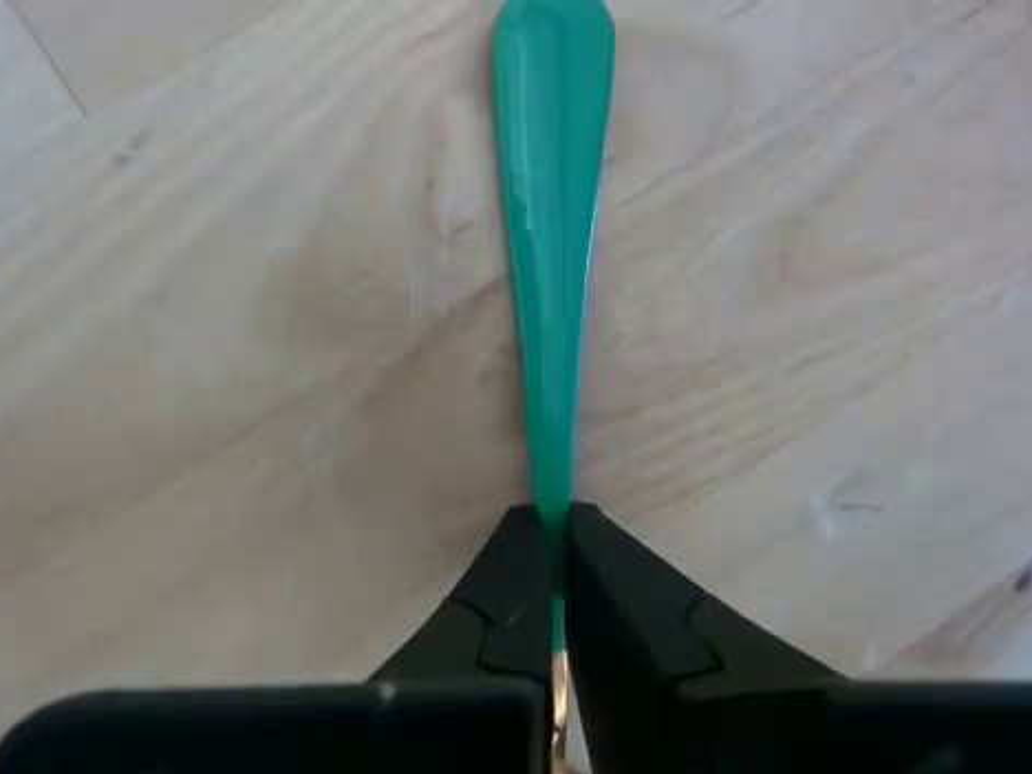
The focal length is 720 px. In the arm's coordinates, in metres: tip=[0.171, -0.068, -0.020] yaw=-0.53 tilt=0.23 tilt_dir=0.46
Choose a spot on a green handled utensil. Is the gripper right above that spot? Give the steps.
Green handled utensil: pixel (554, 506)
Going straight down, the gripper lands at: (546, 529)
Error right in the image ~ 0.000 m
Error up in the image ~ 0.007 m
Image right, in the arm's axes = (cos(yaw), sin(yaw)) = (cos(-0.53), sin(-0.53)) = (0.863, -0.506)
Image up, in the arm's axes = (-sin(yaw), cos(yaw)) = (0.506, 0.863)
Move = error right * image right + error up * image up = 0.000 * (0.863, -0.506) + 0.007 * (0.506, 0.863) = (0.004, 0.006) m
New position = tip + move = (0.171, -0.068) + (0.004, 0.006) = (0.175, -0.062) m
Length of the move = sqrt(0.004**2 + 0.006**2) = 0.007 m
Lined up (within 0.02 m)? 0.007 < 0.02, so yes
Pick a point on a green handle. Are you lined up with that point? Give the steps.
Green handle: pixel (554, 243)
Going straight down, the gripper lands at: (546, 529)
Error right in the image ~ -0.001 m
Error up in the image ~ 0.043 m
Image right, in the arm's axes = (cos(yaw), sin(yaw)) = (cos(-0.53), sin(-0.53)) = (0.863, -0.506)
Image up, in the arm's axes = (-sin(yaw), cos(yaw)) = (0.506, 0.863)
Move = error right * image right + error up * image up = -0.001 * (0.863, -0.506) + 0.043 * (0.506, 0.863) = (0.021, 0.038) m
New position = tip + move = (0.171, -0.068) + (0.021, 0.038) = (0.192, -0.030) m
Length of the move = sqrt(0.021**2 + 0.038**2) = 0.043 m
Lined up (within 0.02 m)? 0.043 >= 0.02, so no
